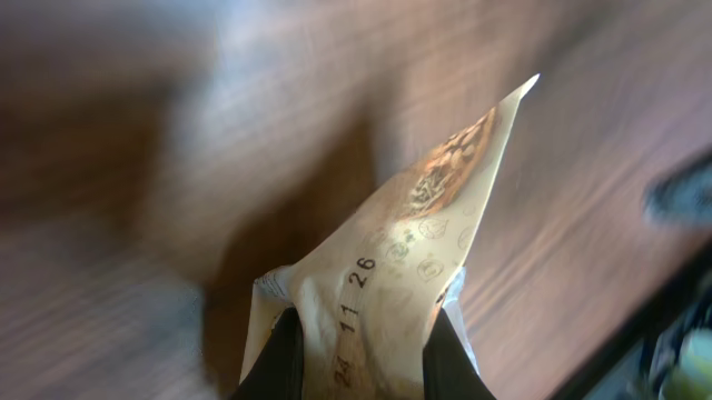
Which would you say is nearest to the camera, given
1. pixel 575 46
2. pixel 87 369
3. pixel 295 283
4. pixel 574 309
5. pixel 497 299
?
pixel 295 283

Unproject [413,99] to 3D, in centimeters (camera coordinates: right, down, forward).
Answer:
(2.1, -3.9, 13.8)

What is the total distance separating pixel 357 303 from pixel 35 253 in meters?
0.09

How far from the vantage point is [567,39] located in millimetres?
168

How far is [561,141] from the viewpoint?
0.19 meters

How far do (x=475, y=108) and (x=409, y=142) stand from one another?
0.117 feet

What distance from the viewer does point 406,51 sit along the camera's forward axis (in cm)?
12.9

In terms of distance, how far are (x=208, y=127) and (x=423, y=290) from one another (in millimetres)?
78

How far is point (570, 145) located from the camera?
19.8 cm

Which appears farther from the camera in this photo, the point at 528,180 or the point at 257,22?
the point at 528,180

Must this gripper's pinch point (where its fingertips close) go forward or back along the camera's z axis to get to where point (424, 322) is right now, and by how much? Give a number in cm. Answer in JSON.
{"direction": "back", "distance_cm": 2.9}

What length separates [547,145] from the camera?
188 mm

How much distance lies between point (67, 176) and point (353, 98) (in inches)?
3.40

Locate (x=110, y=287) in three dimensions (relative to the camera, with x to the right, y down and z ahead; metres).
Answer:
(-0.075, 0.026, 0.109)

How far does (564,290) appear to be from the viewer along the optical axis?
0.26 metres

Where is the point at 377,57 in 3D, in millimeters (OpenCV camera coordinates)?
(7, -50, 125)

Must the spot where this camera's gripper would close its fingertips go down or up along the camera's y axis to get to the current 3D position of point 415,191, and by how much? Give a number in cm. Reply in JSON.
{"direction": "up", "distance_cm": 3.6}

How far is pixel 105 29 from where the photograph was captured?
0.09m

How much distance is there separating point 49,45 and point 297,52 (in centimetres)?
6.1

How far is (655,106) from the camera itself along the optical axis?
0.23 metres

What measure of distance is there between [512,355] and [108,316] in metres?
0.24

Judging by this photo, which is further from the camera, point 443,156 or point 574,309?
point 574,309

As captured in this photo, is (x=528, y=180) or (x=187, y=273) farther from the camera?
(x=528, y=180)

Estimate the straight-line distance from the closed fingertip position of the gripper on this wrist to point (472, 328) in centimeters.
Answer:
14.3

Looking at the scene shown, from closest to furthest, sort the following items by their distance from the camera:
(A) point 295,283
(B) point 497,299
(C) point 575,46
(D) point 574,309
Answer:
(A) point 295,283
(C) point 575,46
(B) point 497,299
(D) point 574,309

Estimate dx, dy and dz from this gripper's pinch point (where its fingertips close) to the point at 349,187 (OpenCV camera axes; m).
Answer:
(-0.002, -0.039, 0.042)

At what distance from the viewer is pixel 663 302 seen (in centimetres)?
37.0
